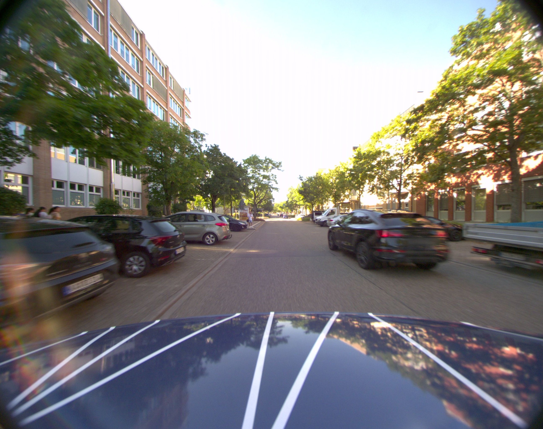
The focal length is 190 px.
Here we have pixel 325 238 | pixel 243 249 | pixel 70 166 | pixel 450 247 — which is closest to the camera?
pixel 450 247

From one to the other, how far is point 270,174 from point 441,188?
2607 centimetres

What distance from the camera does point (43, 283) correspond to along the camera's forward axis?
86.1 inches

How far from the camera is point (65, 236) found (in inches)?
110

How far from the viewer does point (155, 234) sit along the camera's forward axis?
185 inches

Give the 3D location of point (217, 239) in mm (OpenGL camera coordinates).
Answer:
(-2802, -1161, -9755)

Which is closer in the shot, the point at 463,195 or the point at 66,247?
the point at 66,247

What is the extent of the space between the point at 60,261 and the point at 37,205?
18.0 metres

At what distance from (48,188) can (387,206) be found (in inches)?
1531

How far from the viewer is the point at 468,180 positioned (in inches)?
704

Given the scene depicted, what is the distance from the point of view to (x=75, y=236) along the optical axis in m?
2.94

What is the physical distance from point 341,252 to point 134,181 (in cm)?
2598

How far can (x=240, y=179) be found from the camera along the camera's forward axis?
27.0 m

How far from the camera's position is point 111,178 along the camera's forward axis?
63.1ft

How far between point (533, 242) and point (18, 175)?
2471 centimetres

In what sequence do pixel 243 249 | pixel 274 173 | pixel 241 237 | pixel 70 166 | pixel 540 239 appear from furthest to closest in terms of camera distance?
pixel 274 173 → pixel 70 166 → pixel 241 237 → pixel 243 249 → pixel 540 239

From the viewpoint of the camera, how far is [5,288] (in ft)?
6.35

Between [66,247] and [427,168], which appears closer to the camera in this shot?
[66,247]

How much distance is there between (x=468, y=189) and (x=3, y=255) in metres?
26.6

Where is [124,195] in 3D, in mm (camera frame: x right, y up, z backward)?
(-19127, 2756, -24591)

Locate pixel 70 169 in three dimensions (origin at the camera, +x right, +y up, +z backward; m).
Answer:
(-16.95, 3.91, -15.96)

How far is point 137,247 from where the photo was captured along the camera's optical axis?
4.34 meters

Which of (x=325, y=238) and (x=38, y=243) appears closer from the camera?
(x=38, y=243)
